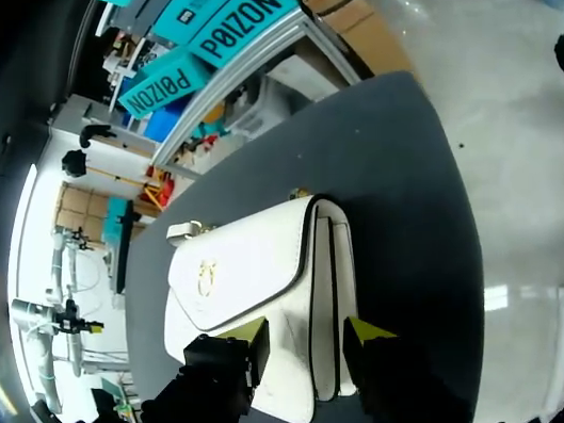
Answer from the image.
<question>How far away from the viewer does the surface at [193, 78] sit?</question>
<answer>63.4 centimeters</answer>
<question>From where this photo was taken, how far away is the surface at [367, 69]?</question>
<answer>63.2 centimeters</answer>
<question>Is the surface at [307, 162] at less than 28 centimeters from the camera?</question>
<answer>yes</answer>
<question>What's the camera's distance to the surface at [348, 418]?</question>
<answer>10.9 centimeters</answer>
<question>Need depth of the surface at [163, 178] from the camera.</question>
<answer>335.1 centimeters</answer>
